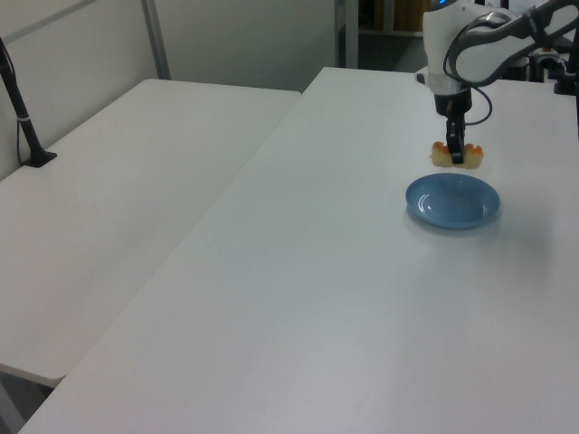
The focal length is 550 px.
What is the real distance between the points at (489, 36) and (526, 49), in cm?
6.4
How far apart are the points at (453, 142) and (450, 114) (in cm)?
5.9
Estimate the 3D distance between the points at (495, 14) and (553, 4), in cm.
14.8
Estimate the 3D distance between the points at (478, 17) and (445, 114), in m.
0.206
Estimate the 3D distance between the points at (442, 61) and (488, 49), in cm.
14.8
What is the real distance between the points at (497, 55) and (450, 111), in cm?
21.5
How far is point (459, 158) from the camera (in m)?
1.217
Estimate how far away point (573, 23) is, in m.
0.873
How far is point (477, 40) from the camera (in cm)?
94.9
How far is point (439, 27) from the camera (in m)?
1.040
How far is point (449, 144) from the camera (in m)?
1.170
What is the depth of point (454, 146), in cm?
117.1
